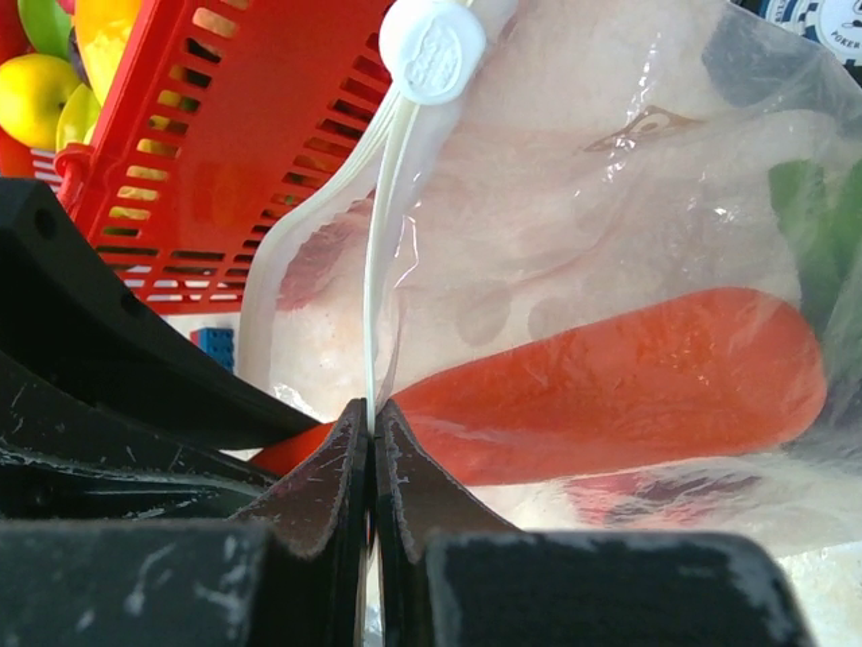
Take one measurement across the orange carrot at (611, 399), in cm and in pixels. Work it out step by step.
Real size ~ 3.8 cm
Endpoints: (598, 323), (623, 467)
Size in pixels = sqrt((623 - 598)**2 + (467 - 323)**2) = 146 px
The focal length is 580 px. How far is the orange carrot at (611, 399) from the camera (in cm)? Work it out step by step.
Distance = focal length * real size / size in pixels = 580 * 3.8 / 146 = 15.1 cm
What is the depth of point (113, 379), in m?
0.173
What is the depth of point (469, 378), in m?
0.158
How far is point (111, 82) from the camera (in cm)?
30.6
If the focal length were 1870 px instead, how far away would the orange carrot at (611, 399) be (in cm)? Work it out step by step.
Distance = focal length * real size / size in pixels = 1870 * 3.8 / 146 = 48.7 cm
